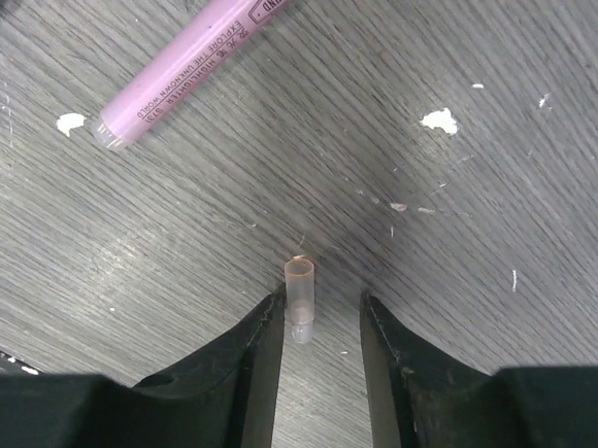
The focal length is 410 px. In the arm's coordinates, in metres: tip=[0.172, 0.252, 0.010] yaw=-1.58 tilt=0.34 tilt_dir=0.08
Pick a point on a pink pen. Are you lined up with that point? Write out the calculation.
Pink pen: pixel (221, 28)
Where the gripper would land: (318, 299)
Gap right in the picture ≈ -0.022 m
Gap up in the picture ≈ 0.089 m
Picture right, in the arm's axes = (cos(yaw), sin(yaw)) = (cos(-1.58), sin(-1.58)) = (-0.009, -1.000)
Picture up, in the arm's axes = (-sin(yaw), cos(yaw)) = (1.000, -0.009)
Move = gap right × picture right + gap up × picture up = -0.022 × (-0.009, -1.000) + 0.089 × (1.000, -0.009) = (0.089, 0.021) m
Target = tip + move = (0.172, 0.252) + (0.089, 0.021) = (0.261, 0.273) m
Length of the move = √(0.089² + 0.021²) = 0.091 m
Lined up (within 0.02 m)? 0.091 ≥ 0.02, so no
